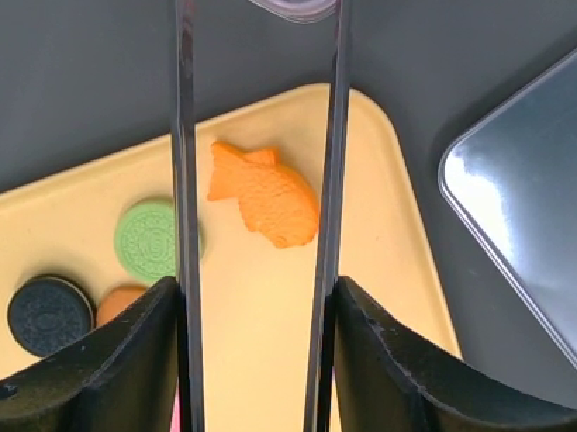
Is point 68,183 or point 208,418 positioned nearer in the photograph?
point 68,183

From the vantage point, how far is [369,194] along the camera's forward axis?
268mm

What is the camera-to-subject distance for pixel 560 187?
26.2cm

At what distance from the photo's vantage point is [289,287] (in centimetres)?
28.3

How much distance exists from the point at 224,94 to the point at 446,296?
14.9 centimetres

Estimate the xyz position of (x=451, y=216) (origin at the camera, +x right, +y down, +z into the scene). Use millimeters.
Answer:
(79, 0, 270)

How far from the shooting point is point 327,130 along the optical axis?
0.864 ft

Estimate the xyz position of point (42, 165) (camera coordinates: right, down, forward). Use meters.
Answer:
(-0.125, -0.026, 0.276)

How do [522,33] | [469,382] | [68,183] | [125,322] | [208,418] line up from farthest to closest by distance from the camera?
[208,418] → [68,183] → [522,33] → [125,322] → [469,382]

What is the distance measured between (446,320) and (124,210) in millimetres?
169

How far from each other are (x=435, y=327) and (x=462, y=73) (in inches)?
4.90

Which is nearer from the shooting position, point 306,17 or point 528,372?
point 306,17

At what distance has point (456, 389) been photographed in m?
0.08

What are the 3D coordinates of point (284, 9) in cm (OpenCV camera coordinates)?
(-0.2, -9.3, 24.7)

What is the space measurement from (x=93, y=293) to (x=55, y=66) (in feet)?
0.39

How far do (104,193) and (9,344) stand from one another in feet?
0.35

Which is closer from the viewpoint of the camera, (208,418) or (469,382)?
(469,382)

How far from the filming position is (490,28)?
247 mm

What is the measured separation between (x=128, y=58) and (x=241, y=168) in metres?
0.08

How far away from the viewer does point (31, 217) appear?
282 millimetres

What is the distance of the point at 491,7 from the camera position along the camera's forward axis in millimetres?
245

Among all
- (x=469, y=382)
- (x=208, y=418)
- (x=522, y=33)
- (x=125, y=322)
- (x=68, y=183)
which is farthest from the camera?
(x=208, y=418)

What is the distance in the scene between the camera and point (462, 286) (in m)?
0.28
